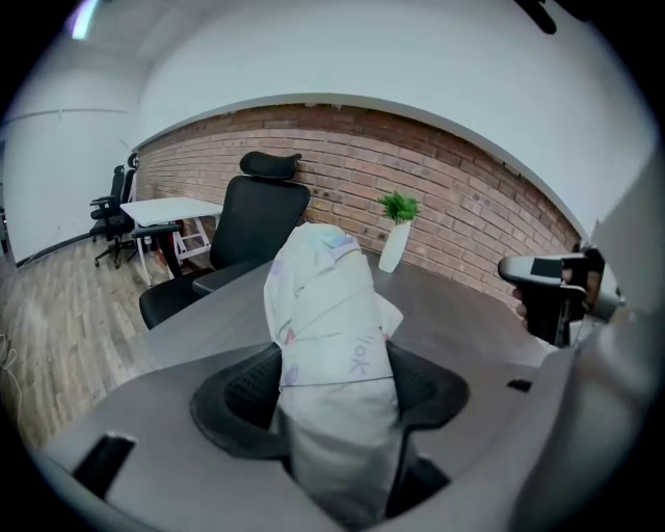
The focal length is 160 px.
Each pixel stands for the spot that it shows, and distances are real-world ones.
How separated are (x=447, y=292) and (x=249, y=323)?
27.67 inches

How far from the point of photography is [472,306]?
20.16 inches

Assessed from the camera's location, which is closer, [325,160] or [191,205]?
[325,160]

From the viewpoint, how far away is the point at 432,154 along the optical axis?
569 mm

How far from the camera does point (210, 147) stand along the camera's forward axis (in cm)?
84.3

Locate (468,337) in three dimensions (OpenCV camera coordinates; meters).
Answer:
(0.370, 0.194, 0.327)

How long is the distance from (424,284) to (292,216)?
2.083 ft

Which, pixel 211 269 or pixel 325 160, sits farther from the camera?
pixel 211 269

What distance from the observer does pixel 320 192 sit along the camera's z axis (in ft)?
2.547

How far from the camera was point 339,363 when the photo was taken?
0.227 ft

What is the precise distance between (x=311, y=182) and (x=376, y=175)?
337 mm

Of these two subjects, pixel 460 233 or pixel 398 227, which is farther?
pixel 460 233

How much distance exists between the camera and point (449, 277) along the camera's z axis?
73.5 centimetres

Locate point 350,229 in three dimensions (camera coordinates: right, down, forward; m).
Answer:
(0.096, -0.193, 0.799)

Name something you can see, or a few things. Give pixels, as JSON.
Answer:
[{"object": "folded umbrella", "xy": [322, 302]}]

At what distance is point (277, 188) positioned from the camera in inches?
27.53

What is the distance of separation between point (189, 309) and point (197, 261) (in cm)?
155.1

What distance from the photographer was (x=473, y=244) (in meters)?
0.646
